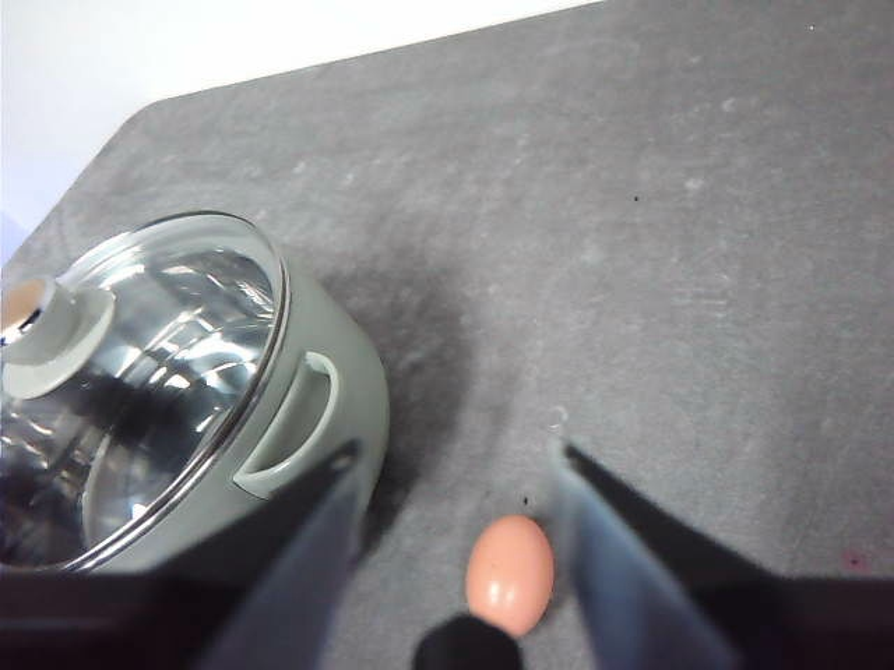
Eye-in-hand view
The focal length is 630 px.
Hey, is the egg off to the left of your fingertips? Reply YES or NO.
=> NO
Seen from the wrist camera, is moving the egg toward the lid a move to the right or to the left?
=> Left
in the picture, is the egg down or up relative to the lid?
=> Down
